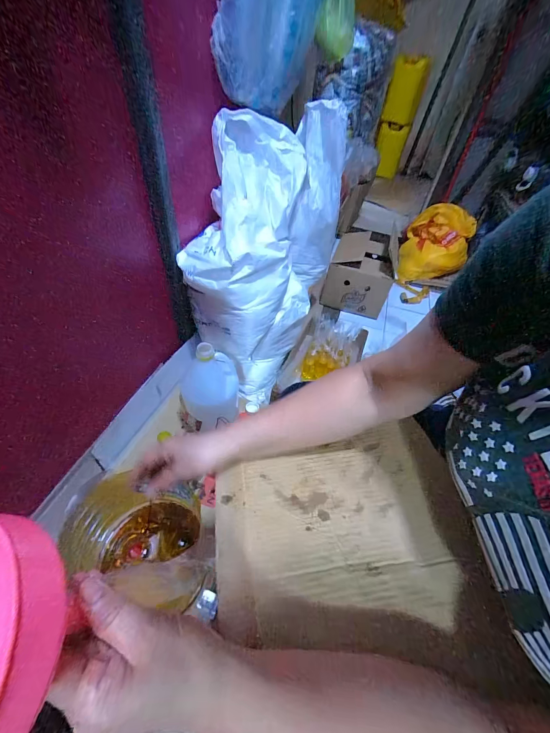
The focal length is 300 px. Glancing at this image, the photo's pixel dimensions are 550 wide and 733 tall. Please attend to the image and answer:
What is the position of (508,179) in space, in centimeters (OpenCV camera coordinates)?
(115.7, -92.8, 146.7)

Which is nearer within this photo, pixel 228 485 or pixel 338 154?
pixel 228 485

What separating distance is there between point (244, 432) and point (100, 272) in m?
0.596

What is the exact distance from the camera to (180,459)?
37.1 centimetres

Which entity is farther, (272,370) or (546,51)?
(546,51)

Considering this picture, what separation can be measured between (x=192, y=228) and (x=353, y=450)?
33.50 inches

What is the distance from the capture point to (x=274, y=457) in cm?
39.7

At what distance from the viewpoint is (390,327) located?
4.314 feet

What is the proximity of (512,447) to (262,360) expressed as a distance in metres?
0.717

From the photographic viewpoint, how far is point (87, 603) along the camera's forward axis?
194mm

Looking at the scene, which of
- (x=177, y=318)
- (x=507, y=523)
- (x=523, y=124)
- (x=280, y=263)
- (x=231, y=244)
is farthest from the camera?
(x=523, y=124)

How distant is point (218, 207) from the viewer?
769 millimetres

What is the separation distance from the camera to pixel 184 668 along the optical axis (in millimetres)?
186

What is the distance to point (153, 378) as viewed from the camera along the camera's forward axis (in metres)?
0.835

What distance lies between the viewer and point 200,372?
90.8 centimetres

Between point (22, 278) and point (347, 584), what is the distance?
0.824 metres

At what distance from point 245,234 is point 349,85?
1.315m

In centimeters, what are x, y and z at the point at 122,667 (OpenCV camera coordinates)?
(-9.2, 18.1, 17.9)

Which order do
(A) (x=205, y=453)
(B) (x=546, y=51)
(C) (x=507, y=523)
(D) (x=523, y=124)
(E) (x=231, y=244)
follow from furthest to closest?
(D) (x=523, y=124) > (B) (x=546, y=51) > (E) (x=231, y=244) > (A) (x=205, y=453) > (C) (x=507, y=523)

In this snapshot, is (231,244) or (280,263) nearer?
(231,244)

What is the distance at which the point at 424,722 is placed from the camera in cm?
19.2

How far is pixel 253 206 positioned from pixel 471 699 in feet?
2.698

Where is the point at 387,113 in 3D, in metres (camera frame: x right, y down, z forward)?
(0.799, -1.805, 2.115)
